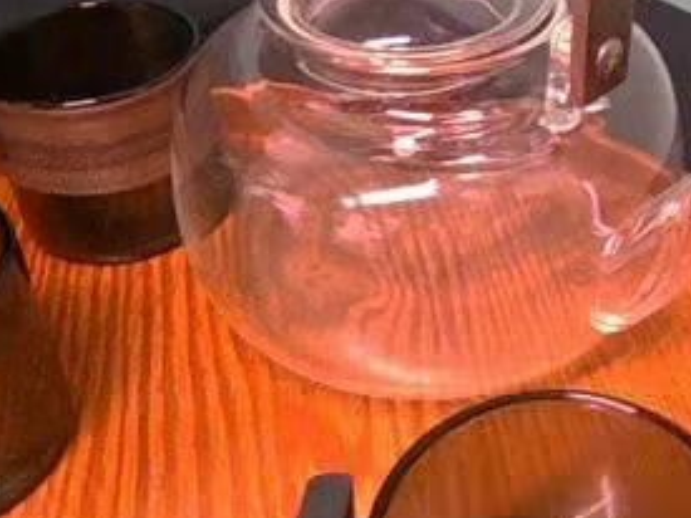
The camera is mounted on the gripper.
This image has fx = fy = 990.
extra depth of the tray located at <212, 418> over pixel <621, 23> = 6 cm
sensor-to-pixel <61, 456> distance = 27 cm
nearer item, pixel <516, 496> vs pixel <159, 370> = pixel <516, 496>
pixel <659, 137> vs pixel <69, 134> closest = pixel <659, 137>
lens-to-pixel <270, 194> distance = 26 cm
